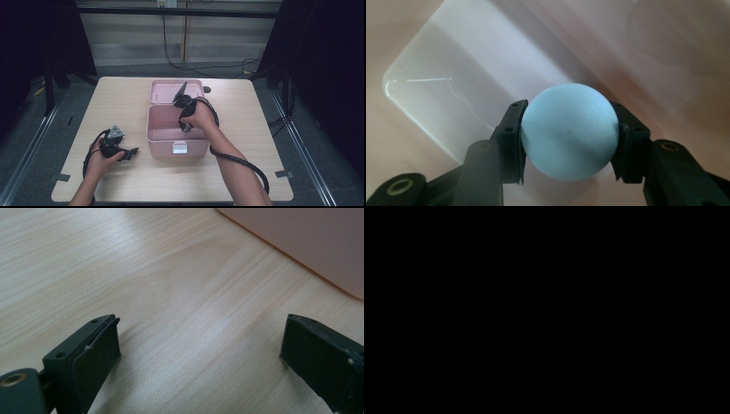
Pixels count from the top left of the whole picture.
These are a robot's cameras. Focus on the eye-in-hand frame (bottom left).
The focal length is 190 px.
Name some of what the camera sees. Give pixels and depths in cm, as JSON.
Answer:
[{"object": "table", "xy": [150, 272], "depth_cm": 12.5}]

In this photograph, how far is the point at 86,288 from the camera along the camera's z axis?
0.119 meters

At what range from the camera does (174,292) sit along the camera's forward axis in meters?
0.118

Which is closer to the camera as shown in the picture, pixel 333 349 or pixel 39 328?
pixel 333 349

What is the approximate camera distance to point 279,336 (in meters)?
0.106

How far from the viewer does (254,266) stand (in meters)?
0.129

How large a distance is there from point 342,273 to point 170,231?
0.377 feet

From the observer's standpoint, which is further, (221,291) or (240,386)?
(221,291)

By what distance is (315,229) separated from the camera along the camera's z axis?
0.100m

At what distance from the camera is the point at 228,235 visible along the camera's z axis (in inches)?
5.61

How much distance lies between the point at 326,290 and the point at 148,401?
0.127 m

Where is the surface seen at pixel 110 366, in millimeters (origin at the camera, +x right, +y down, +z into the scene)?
(-30, 23, 78)

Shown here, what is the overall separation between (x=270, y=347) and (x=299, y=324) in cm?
2.9

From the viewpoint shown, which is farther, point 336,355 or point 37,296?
point 37,296

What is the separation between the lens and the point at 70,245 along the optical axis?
0.446ft

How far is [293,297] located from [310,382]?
60 mm

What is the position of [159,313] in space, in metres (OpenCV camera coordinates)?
(-0.014, 0.002, 0.111)

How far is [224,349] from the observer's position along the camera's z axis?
10.1 cm
